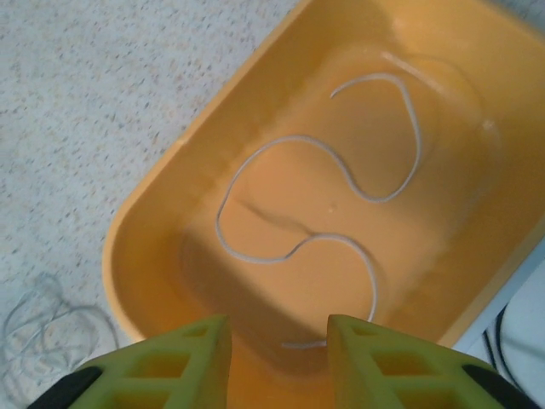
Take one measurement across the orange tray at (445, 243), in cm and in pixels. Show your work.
Real size ≈ 16.2 cm
Edges: (222, 90), (482, 308)
Size in pixels = √((482 - 222)² + (308 - 90)²) = 339 px
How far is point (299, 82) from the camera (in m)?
0.22
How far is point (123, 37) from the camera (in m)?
0.26
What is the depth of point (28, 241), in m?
0.25
